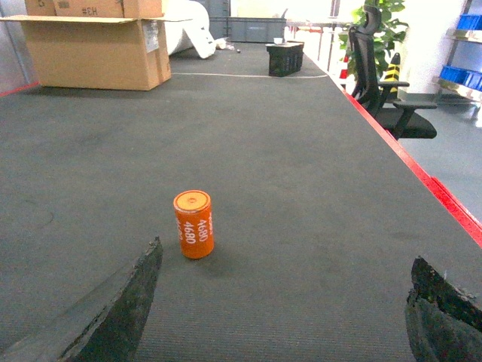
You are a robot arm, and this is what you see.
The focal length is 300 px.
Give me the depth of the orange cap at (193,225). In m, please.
0.371 meters
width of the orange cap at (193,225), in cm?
4.2 centimeters
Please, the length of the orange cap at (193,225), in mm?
92 millimeters
